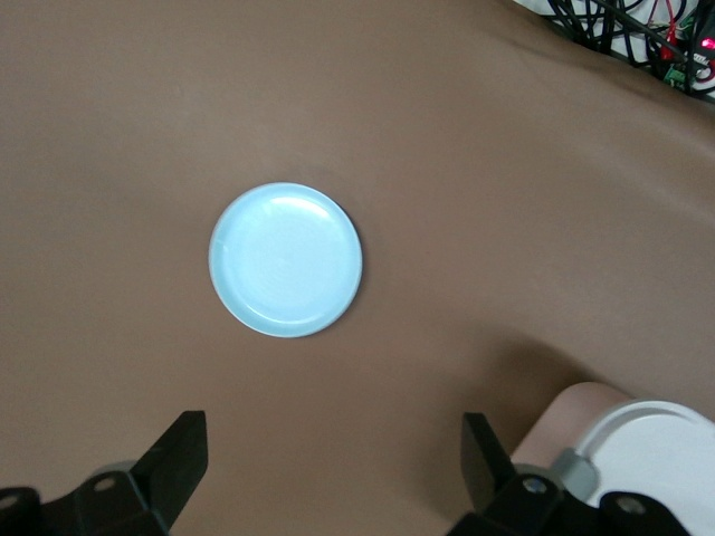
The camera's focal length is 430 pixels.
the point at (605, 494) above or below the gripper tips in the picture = below
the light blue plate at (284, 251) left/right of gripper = left
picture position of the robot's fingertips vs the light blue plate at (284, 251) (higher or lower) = lower
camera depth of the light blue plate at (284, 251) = 53.2 cm
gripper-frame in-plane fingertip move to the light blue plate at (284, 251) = 8.4 cm left, then 5.6 cm up
